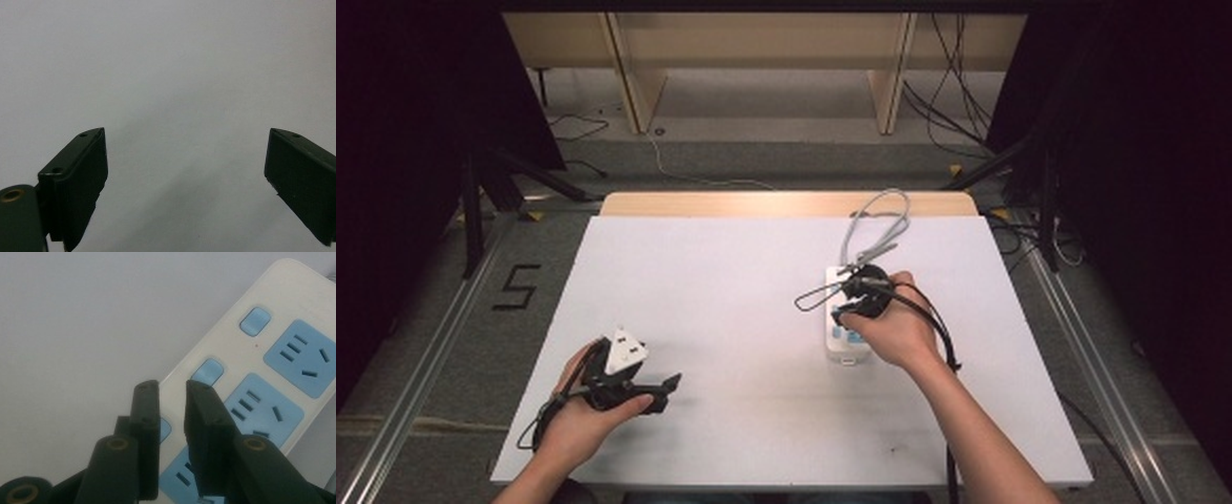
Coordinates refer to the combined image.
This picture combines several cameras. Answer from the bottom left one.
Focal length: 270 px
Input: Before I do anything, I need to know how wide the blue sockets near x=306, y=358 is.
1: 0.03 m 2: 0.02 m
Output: 1
